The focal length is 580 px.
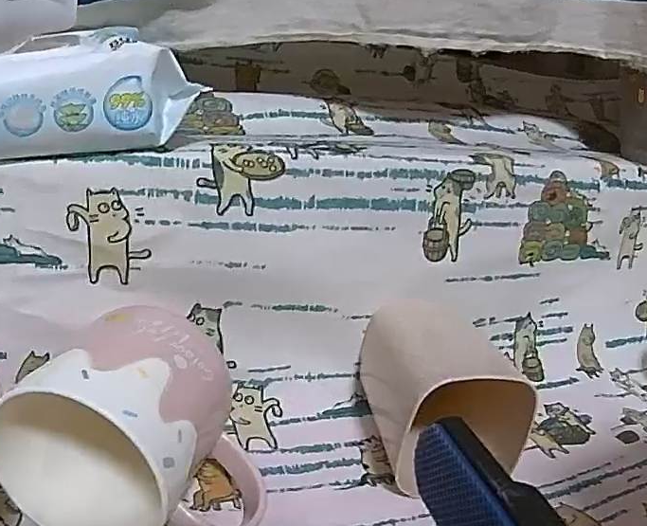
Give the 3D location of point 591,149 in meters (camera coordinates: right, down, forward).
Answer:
(0.252, -0.098, 0.489)

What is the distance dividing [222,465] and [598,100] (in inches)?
21.26

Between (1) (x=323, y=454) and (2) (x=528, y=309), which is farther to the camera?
(2) (x=528, y=309)

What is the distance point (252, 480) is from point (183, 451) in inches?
2.61

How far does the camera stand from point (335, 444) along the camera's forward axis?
317 millimetres

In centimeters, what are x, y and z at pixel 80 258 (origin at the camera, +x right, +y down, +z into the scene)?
(-12.2, -0.2, 27.7)

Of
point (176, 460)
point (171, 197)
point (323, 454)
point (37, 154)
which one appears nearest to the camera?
point (176, 460)

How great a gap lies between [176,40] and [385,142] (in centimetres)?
15.1

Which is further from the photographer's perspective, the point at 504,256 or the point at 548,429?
the point at 504,256

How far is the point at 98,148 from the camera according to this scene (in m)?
0.264

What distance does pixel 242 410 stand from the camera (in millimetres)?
334

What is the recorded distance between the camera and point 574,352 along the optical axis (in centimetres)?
42.8

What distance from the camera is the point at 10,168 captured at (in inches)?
9.84

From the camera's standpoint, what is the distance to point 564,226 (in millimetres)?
395

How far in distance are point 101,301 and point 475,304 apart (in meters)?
0.238

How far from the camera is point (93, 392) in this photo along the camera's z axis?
0.629 feet

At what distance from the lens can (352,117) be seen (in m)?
0.410

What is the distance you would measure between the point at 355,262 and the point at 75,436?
18.2 cm

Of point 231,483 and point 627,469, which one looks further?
point 627,469

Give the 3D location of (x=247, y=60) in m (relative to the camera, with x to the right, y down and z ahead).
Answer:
(-0.054, -0.156, 0.429)

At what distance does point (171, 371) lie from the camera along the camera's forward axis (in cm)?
22.8

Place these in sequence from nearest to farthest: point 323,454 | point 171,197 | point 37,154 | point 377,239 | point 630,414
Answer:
point 37,154
point 171,197
point 323,454
point 377,239
point 630,414

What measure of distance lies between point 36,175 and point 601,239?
1.291 ft
